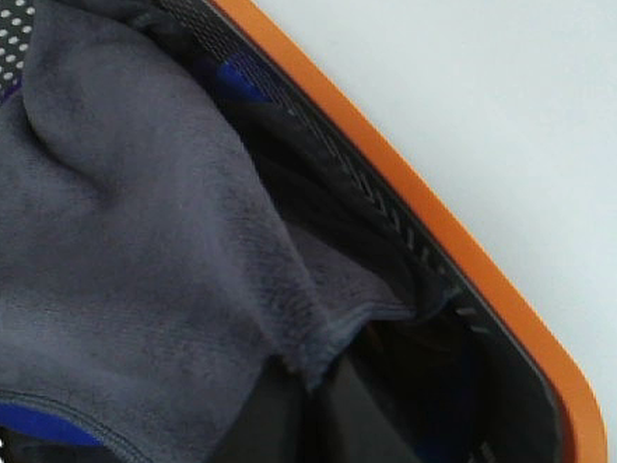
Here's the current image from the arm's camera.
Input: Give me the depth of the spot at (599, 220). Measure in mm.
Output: 401 millimeters.
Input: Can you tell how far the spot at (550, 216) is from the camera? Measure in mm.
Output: 405 millimeters.
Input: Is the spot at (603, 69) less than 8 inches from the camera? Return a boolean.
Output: False
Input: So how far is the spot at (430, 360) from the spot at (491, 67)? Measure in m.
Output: 0.187 meters.
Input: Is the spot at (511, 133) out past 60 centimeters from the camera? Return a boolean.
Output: False
